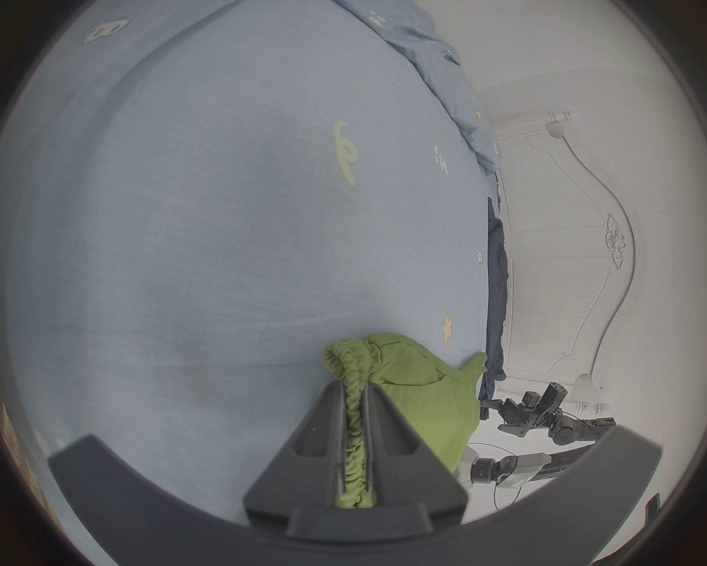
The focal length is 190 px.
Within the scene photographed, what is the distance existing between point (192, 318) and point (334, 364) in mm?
73

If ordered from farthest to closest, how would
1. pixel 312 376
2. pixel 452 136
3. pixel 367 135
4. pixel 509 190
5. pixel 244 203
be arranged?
1. pixel 509 190
2. pixel 452 136
3. pixel 367 135
4. pixel 312 376
5. pixel 244 203

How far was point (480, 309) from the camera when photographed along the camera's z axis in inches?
14.52

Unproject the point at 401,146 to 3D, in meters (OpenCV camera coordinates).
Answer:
(0.048, -0.138, 0.165)

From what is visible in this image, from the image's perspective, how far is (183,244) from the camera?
0.059 meters

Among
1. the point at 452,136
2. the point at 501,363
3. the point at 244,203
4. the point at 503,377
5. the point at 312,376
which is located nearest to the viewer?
the point at 244,203

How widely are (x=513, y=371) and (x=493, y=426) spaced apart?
0.263 meters

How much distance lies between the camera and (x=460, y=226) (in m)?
0.275

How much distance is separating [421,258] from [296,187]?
5.24 inches

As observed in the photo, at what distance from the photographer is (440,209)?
0.221m

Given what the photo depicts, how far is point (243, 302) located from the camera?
76 mm

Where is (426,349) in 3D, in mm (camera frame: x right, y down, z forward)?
(73, 65, 178)

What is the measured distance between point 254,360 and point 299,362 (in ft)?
0.078

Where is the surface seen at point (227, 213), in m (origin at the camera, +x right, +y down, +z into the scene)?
(-0.054, -0.031, 0.071)

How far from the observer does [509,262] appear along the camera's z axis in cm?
73.1

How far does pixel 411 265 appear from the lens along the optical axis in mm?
168

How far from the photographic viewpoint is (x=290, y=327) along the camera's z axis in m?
0.092

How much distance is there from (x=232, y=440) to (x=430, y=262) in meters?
0.214

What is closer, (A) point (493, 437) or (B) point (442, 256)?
(B) point (442, 256)

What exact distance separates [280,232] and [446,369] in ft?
0.720

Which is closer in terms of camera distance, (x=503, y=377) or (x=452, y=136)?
(x=452, y=136)

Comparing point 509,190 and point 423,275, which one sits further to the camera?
point 509,190

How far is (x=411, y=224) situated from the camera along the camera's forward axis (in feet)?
0.558
